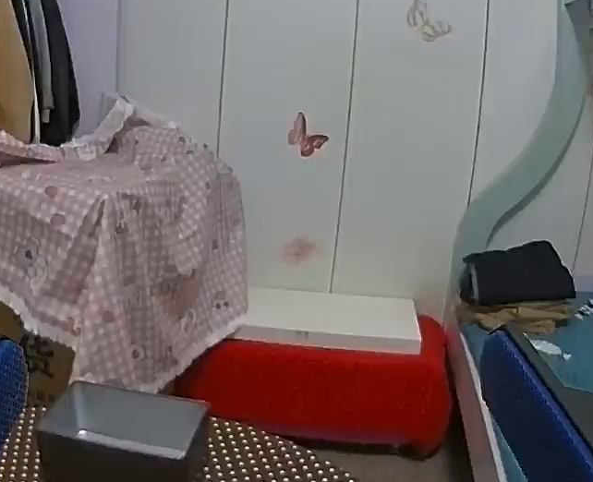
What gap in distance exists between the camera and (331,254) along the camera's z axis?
186.6 cm

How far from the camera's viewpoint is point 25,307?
3.633ft

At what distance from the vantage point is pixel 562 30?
1552 millimetres

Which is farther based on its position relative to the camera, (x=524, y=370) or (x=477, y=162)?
(x=477, y=162)

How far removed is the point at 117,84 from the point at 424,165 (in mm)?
1034

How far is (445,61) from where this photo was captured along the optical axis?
165.6cm

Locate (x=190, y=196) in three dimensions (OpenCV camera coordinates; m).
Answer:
(-0.279, -0.117, 1.489)

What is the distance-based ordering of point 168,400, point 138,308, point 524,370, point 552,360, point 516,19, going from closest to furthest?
point 524,370, point 168,400, point 138,308, point 552,360, point 516,19

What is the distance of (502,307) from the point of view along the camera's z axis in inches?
60.80

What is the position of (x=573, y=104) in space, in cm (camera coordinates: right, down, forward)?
(87.9, -40.4, 161.0)

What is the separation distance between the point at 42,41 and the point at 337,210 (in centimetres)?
105.9

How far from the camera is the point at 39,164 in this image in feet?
4.39

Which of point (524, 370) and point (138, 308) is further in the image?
point (138, 308)

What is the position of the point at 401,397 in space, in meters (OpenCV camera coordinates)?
(0.301, 0.447, 1.566)

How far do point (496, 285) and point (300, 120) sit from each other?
2.561 ft

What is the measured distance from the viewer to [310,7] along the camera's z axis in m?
1.66

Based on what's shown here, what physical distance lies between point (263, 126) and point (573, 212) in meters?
1.05

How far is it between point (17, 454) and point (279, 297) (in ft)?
4.39

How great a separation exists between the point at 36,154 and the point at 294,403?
992 millimetres

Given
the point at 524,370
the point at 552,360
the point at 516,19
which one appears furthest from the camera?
the point at 516,19

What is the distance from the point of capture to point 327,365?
1.56 metres

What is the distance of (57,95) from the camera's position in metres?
1.58

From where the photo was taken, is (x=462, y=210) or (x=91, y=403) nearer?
(x=91, y=403)
